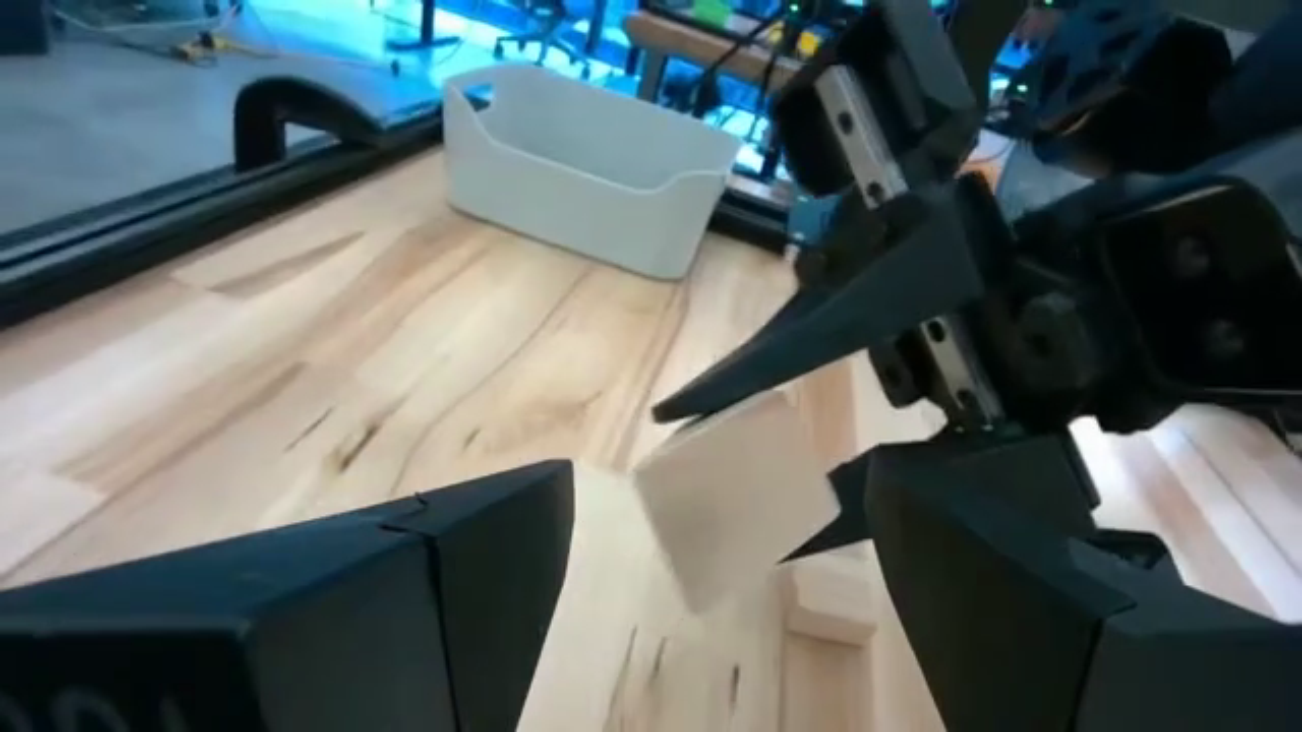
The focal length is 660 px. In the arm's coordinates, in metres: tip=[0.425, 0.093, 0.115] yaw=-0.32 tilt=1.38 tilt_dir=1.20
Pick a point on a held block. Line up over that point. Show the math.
Held block: pixel (735, 499)
Where the gripper would land: (696, 542)
Offset right in the image ~ 0.006 m
Offset up in the image ~ 0.007 m
Image right, in the arm's axes = (cos(yaw), sin(yaw)) = (cos(-0.32), sin(-0.32)) = (0.949, -0.315)
Image up, in the arm's axes = (-sin(yaw), cos(yaw)) = (0.315, 0.949)
Move = offset right * image right + offset up * image up = 0.006 * (0.949, -0.315) + 0.007 * (0.315, 0.949) = (0.008, 0.005) m
Goal = tip + move = (0.425, 0.093) + (0.008, 0.005) = (0.433, 0.098) m
Length of the move = sqrt(0.008**2 + 0.005**2) = 0.009 m
Lined up to begin with (within 0.02 m)? 0.009 < 0.02, so yes
